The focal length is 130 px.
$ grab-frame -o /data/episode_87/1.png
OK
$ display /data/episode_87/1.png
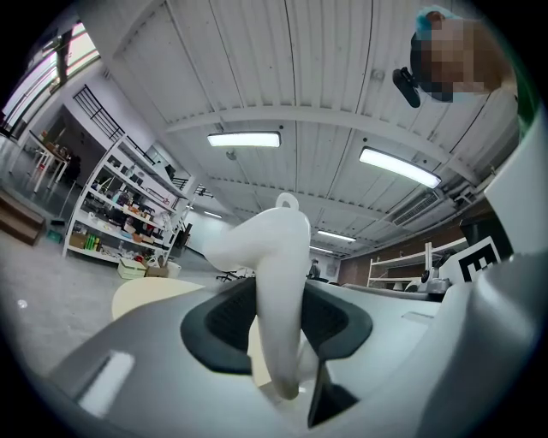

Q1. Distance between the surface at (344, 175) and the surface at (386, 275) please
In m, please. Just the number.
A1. 3.22

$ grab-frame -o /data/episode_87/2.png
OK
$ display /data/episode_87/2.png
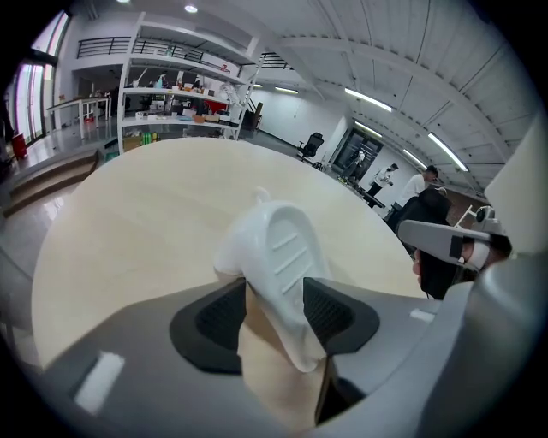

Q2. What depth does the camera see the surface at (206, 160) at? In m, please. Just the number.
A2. 0.32

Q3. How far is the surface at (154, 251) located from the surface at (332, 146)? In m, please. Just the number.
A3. 5.93

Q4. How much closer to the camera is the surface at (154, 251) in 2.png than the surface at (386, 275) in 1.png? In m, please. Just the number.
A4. 2.66

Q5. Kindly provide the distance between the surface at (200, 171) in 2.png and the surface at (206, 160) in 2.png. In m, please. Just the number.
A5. 0.07

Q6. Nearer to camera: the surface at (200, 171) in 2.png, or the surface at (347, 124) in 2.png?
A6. surface at (200, 171) in 2.png

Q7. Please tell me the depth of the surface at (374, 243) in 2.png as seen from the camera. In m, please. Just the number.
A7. 0.33

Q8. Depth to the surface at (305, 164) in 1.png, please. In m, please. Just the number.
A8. 2.13

